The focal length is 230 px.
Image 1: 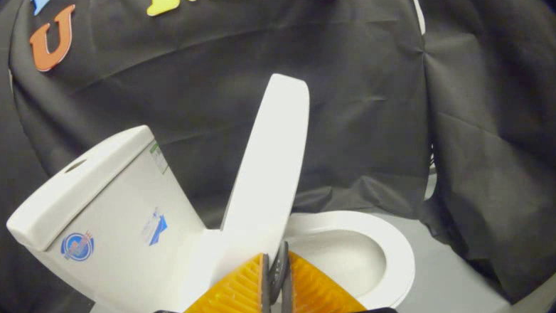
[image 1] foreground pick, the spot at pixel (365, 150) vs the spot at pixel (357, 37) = spot at pixel (357, 37)
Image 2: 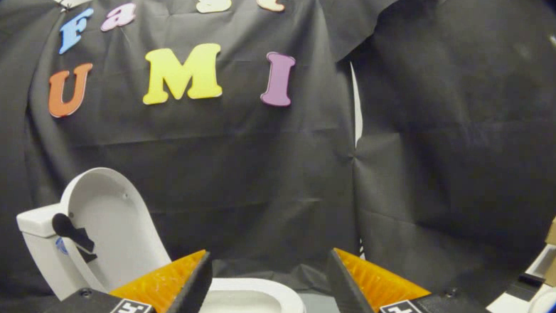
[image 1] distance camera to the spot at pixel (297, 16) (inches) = 28.3
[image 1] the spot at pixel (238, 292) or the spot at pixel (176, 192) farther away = spot at pixel (176, 192)
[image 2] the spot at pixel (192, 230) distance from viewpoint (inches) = 42.6
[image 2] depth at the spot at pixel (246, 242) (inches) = 45.2
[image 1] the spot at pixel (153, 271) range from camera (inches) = 11.9
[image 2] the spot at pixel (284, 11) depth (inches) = 41.5
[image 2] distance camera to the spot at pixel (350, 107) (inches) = 40.5
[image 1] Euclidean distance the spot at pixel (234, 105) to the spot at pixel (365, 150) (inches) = 24.7
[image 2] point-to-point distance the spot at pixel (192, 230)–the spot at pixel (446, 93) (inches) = 50.4
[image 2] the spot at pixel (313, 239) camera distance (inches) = 45.1
